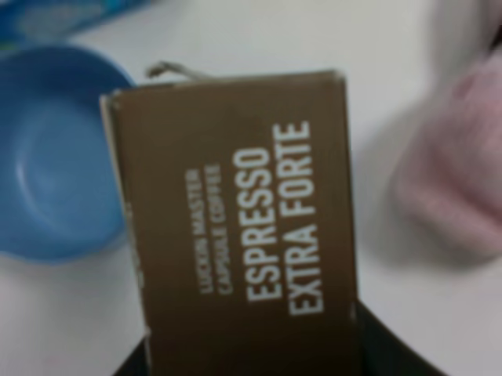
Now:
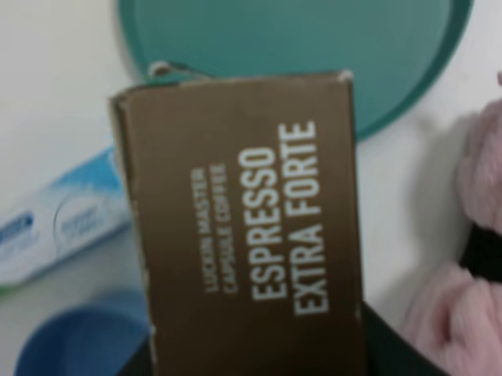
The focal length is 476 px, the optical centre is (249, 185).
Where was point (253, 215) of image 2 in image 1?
moved
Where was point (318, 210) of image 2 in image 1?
moved
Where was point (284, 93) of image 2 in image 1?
moved
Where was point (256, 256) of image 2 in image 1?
moved
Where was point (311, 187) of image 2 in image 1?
moved
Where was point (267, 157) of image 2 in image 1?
moved
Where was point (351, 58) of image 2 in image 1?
out of view
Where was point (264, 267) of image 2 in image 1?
moved
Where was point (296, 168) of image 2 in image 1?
moved
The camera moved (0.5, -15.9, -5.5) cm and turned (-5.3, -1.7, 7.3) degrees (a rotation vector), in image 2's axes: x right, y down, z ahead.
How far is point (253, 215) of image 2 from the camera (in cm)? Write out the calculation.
Match in image 1: it moved, so can't triangulate
Estimated depth ≈ 7.5 cm
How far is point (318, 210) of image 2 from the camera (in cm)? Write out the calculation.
Match in image 1: it moved, so can't triangulate
Estimated depth ≈ 7.5 cm
